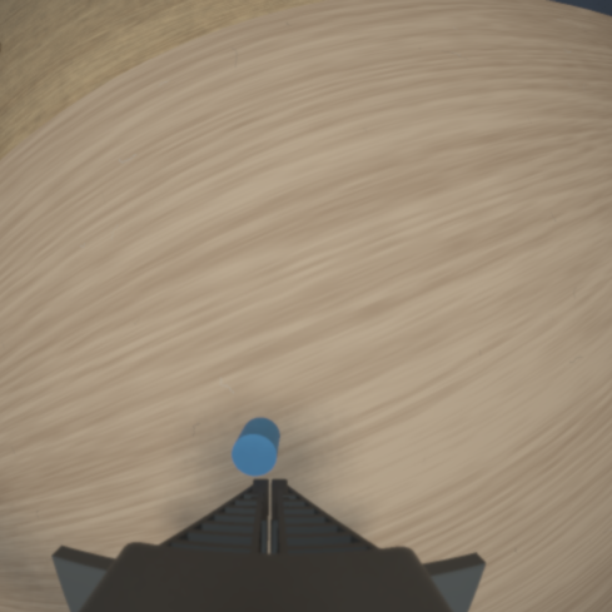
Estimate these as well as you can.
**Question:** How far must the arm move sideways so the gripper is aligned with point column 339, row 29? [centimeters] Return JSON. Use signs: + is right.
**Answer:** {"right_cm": 4.5}

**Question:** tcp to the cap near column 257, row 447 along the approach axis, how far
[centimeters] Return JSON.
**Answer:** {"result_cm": 1.2}

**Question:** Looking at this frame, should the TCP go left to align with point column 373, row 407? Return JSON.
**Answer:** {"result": false}

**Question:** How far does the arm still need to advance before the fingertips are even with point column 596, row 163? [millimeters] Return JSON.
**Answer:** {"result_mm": 23}

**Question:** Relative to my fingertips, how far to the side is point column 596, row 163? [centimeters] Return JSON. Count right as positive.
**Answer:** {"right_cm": 23.3}

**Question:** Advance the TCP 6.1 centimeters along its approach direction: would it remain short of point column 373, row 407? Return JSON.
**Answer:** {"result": false}

